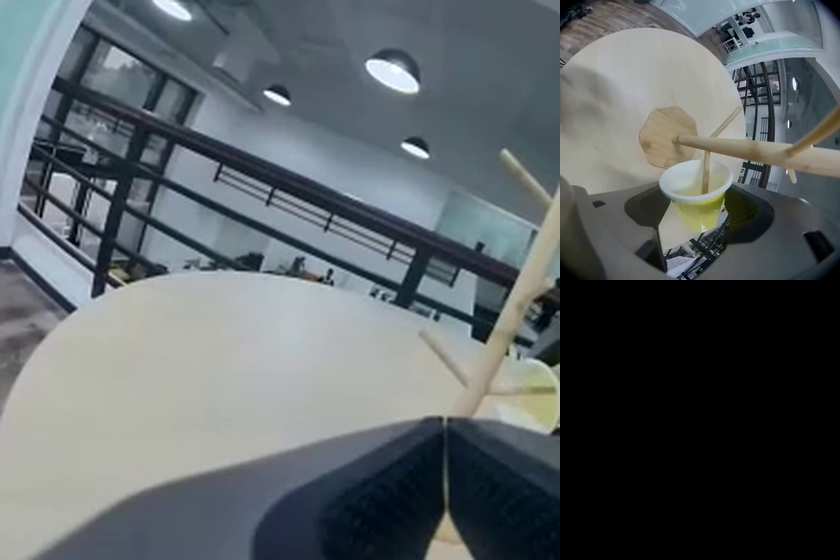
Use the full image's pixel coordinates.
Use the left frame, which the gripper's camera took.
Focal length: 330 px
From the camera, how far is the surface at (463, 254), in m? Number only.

1.033

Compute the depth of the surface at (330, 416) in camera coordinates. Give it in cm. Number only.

39.7

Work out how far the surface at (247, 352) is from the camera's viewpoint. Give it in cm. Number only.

49.1

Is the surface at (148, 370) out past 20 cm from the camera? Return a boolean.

True

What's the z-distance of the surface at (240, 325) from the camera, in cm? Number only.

55.9

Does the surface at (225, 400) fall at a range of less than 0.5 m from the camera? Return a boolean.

True

